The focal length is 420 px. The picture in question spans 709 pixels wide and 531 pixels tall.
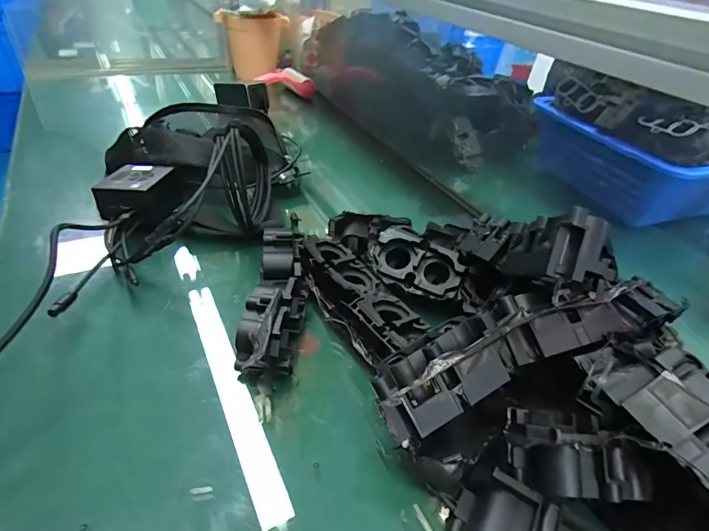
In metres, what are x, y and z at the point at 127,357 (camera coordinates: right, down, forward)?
(-0.207, 0.084, 0.379)

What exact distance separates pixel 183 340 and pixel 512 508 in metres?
0.310

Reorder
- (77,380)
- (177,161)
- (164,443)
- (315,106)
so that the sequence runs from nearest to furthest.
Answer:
(164,443) → (77,380) → (177,161) → (315,106)

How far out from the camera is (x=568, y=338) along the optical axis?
1.004 ft

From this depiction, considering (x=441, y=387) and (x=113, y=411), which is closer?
(x=441, y=387)

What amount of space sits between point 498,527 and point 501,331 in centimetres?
12.4

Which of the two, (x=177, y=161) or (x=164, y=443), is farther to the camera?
(x=177, y=161)

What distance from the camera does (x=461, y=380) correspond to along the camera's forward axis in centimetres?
28.9

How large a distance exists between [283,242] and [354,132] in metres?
0.744

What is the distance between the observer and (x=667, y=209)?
24.55 inches

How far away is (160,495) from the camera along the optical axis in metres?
0.295

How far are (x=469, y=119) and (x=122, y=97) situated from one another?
88.44 inches

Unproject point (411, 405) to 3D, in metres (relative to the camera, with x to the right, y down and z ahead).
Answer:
(0.039, 0.095, 0.282)

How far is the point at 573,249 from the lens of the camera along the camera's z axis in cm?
28.8

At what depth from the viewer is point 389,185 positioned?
1.272 m

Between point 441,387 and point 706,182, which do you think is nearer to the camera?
point 441,387

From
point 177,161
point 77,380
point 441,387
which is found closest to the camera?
point 441,387

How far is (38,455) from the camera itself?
1.002 feet

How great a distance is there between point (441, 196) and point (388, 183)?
1.559 ft

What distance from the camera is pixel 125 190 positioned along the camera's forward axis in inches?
19.35

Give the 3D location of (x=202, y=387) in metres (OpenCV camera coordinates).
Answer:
(-0.133, 0.107, 0.365)

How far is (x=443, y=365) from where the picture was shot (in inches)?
11.07

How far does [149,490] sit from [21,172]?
0.550 m
